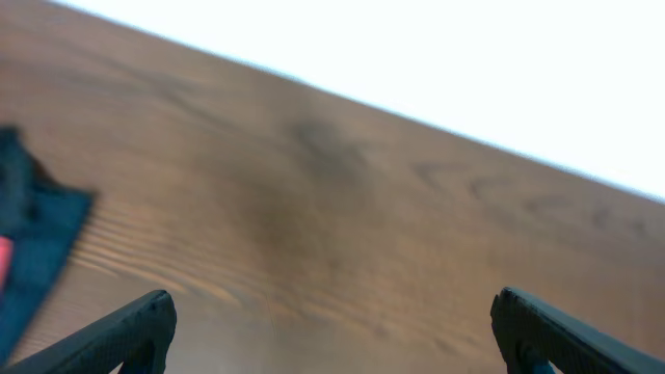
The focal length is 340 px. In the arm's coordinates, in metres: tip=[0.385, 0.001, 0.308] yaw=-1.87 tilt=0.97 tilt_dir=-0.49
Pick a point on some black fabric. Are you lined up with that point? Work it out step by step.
Black fabric: pixel (45, 208)
Spot straight below the gripper: (253, 350)
Offset right in the picture ≈ -0.231 m
Offset up in the picture ≈ 0.127 m
Picture right, in the arm's axes = (cos(yaw), sin(yaw)) = (cos(-1.87), sin(-1.87)) = (-0.295, -0.956)
Picture up, in the arm's axes = (-sin(yaw), cos(yaw)) = (0.956, -0.295)
Move = offset right × picture right + offset up × picture up = -0.231 × (-0.295, -0.956) + 0.127 × (0.956, -0.295) = (0.190, 0.183) m
New position = tip + move = (0.385, 0.001) + (0.190, 0.183) = (0.575, 0.184) m
Distance to move = √(0.190² + 0.183²) = 0.264 m
Lined up (within 0.02 m)? 0.264 ≥ 0.02, so no
